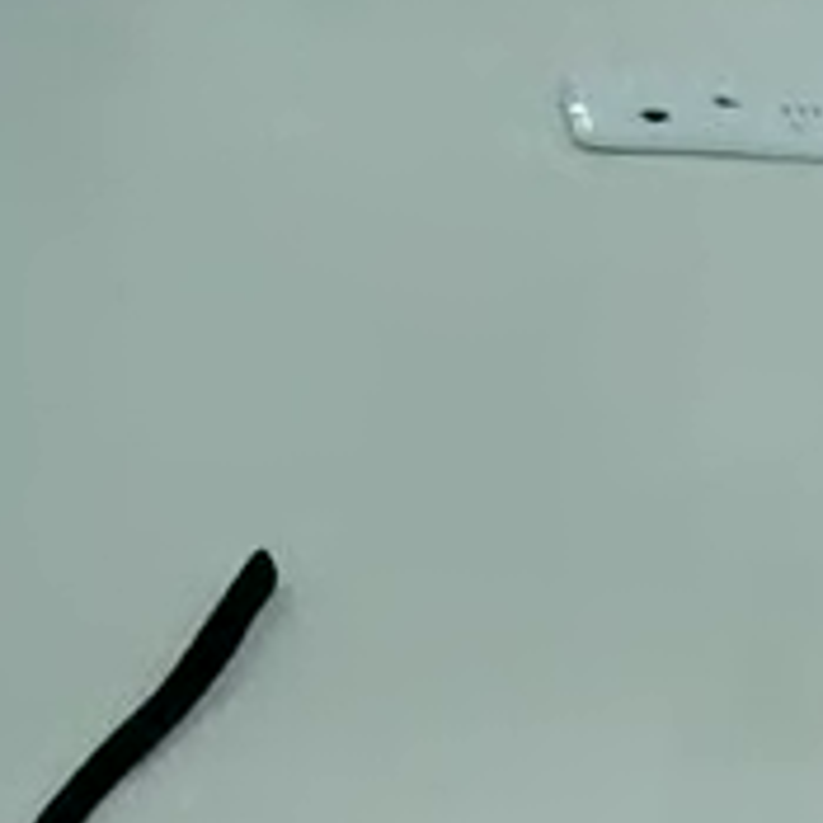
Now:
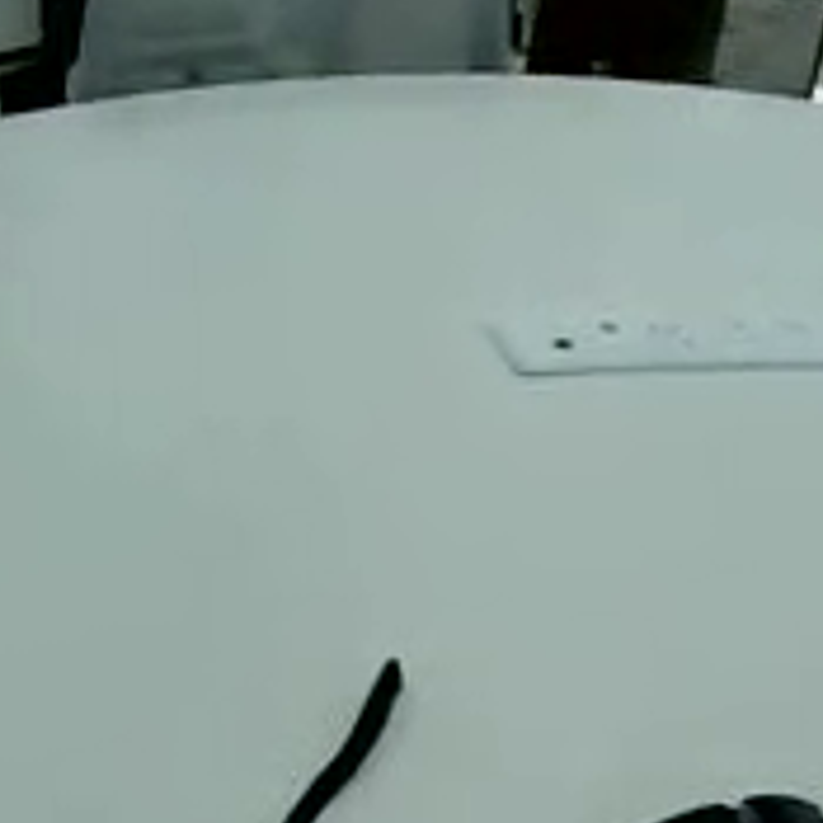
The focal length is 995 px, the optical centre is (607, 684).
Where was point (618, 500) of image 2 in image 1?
[668, 331]
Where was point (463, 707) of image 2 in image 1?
[352, 627]
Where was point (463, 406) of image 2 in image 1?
[489, 189]
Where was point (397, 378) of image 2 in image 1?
[415, 150]
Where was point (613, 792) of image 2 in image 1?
[539, 793]
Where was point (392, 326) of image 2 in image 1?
[432, 89]
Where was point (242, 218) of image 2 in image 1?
out of view
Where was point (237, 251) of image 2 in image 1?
[277, 4]
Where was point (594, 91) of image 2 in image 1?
out of view
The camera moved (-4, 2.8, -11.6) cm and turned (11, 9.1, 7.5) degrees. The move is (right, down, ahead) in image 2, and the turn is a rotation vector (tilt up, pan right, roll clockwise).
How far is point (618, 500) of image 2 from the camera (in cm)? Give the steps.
Same point in image 1: (668, 331)
Lens distortion: too large to triangulate
Depth ≈ 39.3 cm
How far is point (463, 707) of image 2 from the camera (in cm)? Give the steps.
Same point in image 1: (352, 627)
Lens distortion: small
Corrected for the turn = (352, 627) rotated by (-11, -9.1, -7.5) degrees = (178, 868)
Parallax in x = 178 - 463 = -285 px
Pixels from centre = 178 - 607 = -429 px
Depth = (focal length · move right - pixels from centre · move ahead) / parallax = (995 · (-4) - (-429) · (-11.6)) / (-285) = (-3980 - 4976.4) / (-285) = -8956.4 / (-285) = 31.4 cm
